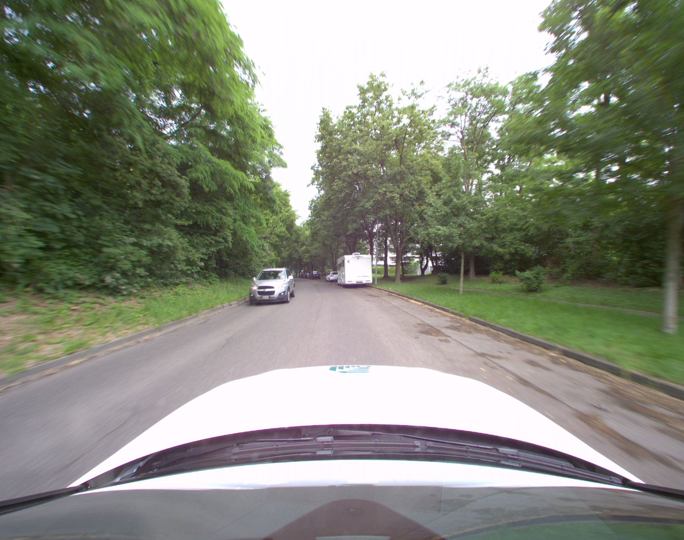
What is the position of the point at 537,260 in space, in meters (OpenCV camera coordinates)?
(14.46, -0.60, 19.39)

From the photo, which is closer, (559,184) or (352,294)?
(559,184)

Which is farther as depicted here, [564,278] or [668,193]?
[564,278]

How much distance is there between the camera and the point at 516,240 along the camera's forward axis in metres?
19.2

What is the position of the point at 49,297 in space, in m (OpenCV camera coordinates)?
(-7.16, 0.68, 6.17)

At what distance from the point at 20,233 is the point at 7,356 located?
3322 millimetres

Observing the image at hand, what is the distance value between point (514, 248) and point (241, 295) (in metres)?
19.1

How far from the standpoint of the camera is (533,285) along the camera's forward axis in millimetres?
14606

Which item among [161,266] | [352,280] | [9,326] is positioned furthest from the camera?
[352,280]

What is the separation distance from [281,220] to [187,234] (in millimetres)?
23039

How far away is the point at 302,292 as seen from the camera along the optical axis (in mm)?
18687

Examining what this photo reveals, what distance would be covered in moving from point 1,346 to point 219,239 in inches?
369

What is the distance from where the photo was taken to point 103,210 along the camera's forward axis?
8071 mm

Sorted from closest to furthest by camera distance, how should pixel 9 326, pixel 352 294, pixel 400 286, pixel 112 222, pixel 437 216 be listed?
1. pixel 9 326
2. pixel 112 222
3. pixel 437 216
4. pixel 352 294
5. pixel 400 286

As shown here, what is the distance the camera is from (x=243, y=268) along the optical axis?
21246 mm

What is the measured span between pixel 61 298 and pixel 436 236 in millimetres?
12533

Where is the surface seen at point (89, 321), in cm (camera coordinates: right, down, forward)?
(-596, 121, 591)

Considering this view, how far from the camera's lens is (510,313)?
23.7 feet

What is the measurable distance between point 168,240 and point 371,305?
8.04 meters

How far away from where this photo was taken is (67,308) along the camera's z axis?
5.96 metres

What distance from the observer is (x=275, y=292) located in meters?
12.2

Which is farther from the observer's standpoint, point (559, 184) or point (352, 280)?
point (352, 280)

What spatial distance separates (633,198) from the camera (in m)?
5.23
